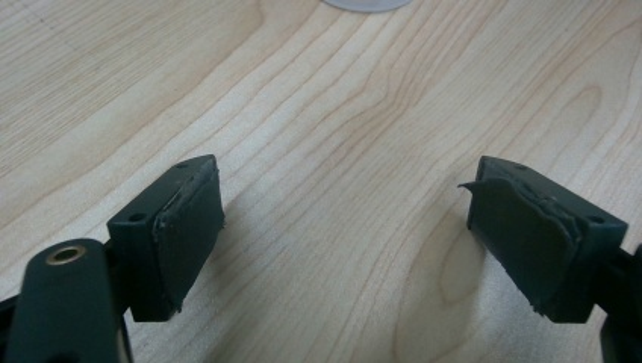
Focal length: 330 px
Q1. Checking: how far is pixel (177, 186) from my camera right now? Round it.
A1. Roughly 7 centimetres.

Q2. Tell me the distance from the viewpoint to pixel (417, 215). Round it.
A2. Depth: 10 centimetres.

Q3. the camera and pixel (595, 162) more than 5 centimetres apart?
A3. yes

Q4. how far away is pixel (417, 215) from pixel (544, 223)
Round it.
A4. Close to 4 centimetres.

Q5. Is pixel (515, 73) nearer to the camera than pixel (589, 206), or the other way round?
A5. Going with pixel (589, 206).

Q6. What's farther from the viewpoint: pixel (544, 223) or pixel (539, 37)?
A6. It's pixel (539, 37).

